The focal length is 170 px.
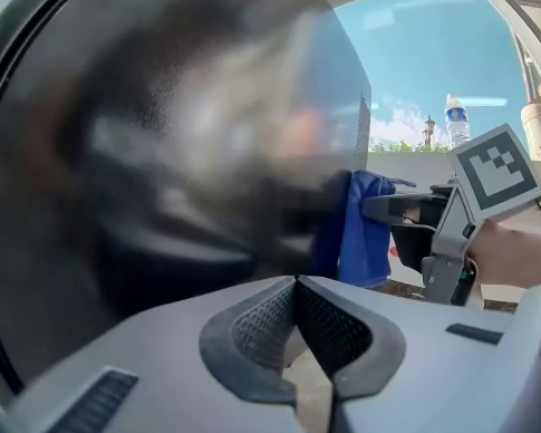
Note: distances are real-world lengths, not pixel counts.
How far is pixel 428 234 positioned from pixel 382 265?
81 millimetres

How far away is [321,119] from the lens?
0.139m

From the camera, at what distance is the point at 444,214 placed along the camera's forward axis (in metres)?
0.100

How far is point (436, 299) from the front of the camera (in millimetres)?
109

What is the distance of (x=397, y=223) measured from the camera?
0.496 feet

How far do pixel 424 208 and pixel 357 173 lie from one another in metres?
0.097

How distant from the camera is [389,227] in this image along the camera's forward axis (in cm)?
19.1

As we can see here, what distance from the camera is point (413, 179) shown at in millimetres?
283

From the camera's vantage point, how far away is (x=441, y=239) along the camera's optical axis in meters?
0.101

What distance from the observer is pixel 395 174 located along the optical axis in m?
0.311

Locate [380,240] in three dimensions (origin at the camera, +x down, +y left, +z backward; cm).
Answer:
(3.6, -14.8, -19.9)

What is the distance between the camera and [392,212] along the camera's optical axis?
0.515ft

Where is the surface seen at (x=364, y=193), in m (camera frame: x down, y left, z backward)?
(-0.029, -0.125, -0.201)

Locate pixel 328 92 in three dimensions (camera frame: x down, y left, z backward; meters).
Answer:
(-0.128, -0.057, -0.138)
